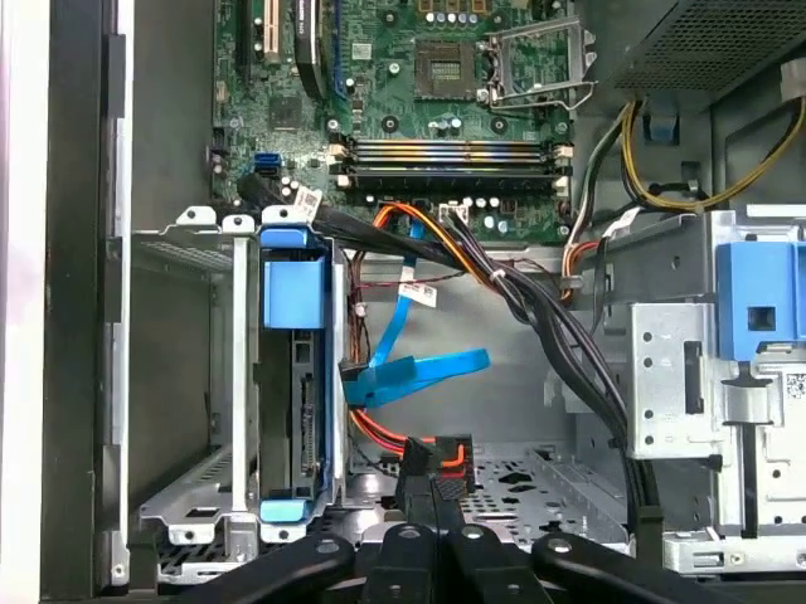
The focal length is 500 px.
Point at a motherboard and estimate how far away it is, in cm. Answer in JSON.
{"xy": [435, 106], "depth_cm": 34.2}
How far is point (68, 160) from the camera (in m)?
0.177
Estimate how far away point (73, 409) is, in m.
0.174
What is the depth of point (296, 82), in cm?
33.9
